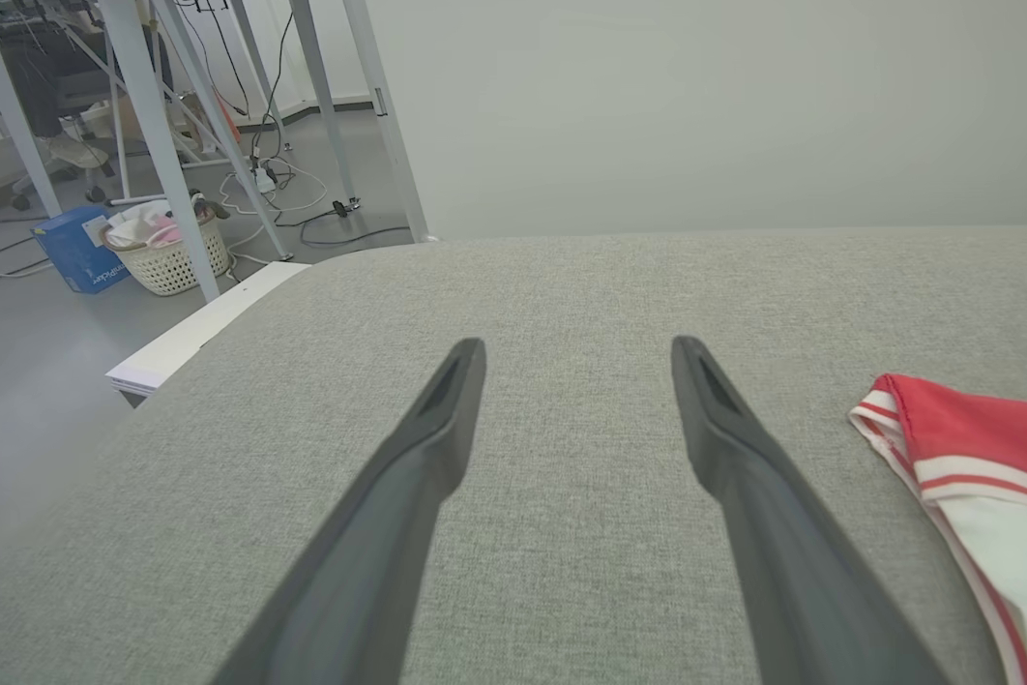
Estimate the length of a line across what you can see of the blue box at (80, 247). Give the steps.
True size ≈ 23.1 cm
Endpoints: (65, 213), (99, 291)
Apparent size = √((99 - 65)² + (291 - 213)²) = 85 px
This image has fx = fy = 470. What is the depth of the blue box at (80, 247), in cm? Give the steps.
Depth = focal length × true size / apparent size = 470 × 23.1 / 85 = 127.7 cm
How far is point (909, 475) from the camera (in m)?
0.194
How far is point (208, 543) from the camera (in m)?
0.212
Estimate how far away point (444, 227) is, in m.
0.731
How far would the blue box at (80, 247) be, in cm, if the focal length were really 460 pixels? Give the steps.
Depth = focal length × true size / apparent size = 460 × 23.1 / 85 = 125.0 cm
